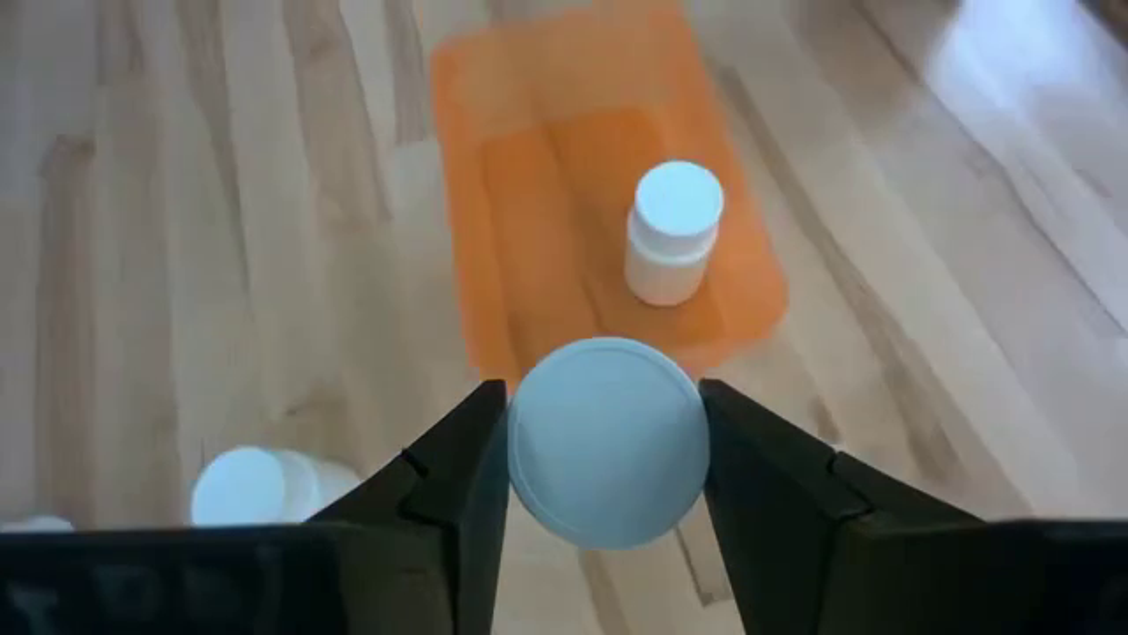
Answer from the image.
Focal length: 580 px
- How much is the width of the white pill bottle near (679, 194), in metres? Roughly is fine.
= 0.04
- Looking at this photo, what's the depth of the orange basket, in metres? Roughly is fine.
= 0.35
- So how far away from us is the round cap near (608, 429) in this picture, in metres? Roughly is fine.
= 0.10
